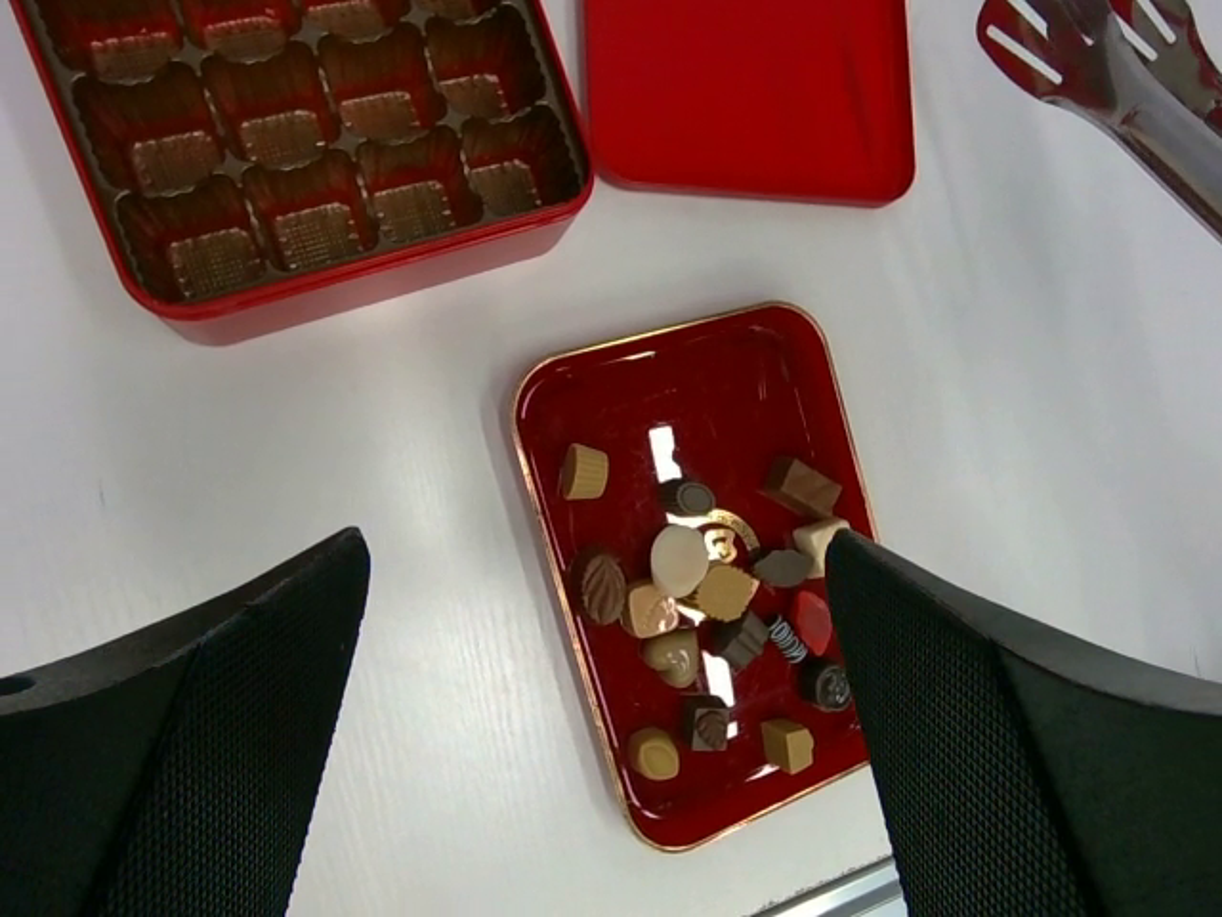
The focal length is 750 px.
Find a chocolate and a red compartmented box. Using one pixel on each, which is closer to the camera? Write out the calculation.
Chocolate: at (795, 486), depth ≈ 37.2 cm
Red compartmented box: at (270, 148), depth ≈ 31.7 cm
Compare the depths: 31.7 < 37.2
Answer: red compartmented box
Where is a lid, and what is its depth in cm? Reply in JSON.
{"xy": [715, 96], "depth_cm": 38.0}
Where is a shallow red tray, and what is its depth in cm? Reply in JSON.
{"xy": [739, 383], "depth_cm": 38.1}
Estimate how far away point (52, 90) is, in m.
0.251
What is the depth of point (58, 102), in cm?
25.1
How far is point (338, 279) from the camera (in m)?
0.278
